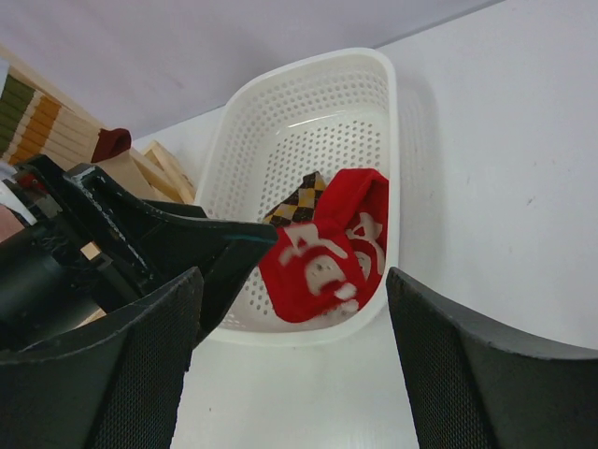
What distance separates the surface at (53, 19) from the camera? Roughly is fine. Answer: 21 in
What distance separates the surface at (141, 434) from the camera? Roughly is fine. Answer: 4 in
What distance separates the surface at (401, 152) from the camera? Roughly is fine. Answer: 18 in
